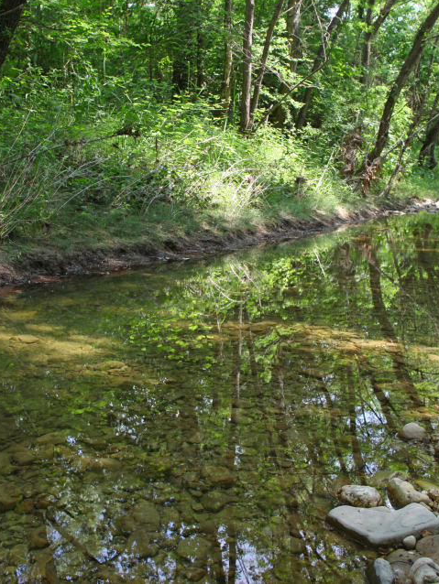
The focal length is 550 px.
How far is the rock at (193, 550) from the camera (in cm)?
212.1
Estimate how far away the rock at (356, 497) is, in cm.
238.9
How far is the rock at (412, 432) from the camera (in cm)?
296.7
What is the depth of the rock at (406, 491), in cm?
240.8
